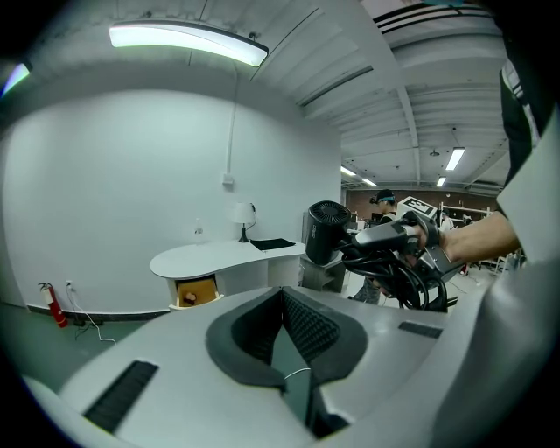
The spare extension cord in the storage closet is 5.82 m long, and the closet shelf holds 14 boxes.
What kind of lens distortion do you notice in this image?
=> Strong fisheye distortion
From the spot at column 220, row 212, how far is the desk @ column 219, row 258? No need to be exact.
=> That's roughly 50 cm.
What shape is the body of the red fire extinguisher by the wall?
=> Cylindrical
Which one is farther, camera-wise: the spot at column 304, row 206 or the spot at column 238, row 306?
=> Farther: the spot at column 304, row 206
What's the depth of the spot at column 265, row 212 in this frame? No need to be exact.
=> Looks like 139 cm.
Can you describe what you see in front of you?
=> A white room with a curved desk holding a small lamp, a fire extinguisher on the floor, and a person's arm on the right near a black device with coiled cables.
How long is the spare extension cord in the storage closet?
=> The spare extension cord is 5.82 m long.
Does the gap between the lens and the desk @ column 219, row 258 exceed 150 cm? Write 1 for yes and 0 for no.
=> 0
